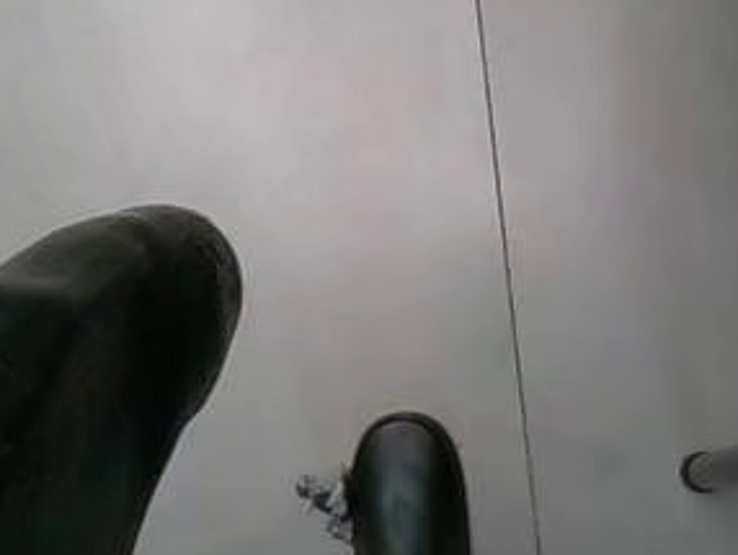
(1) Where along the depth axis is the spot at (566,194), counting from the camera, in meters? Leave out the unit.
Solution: 0.672
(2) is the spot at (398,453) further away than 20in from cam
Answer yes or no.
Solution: Yes
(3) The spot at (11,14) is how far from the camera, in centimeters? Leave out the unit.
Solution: 71.0
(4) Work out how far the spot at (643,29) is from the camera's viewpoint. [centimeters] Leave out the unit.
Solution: 65.9
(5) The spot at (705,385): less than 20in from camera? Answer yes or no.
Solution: No
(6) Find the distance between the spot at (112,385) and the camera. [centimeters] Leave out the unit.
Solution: 8.1
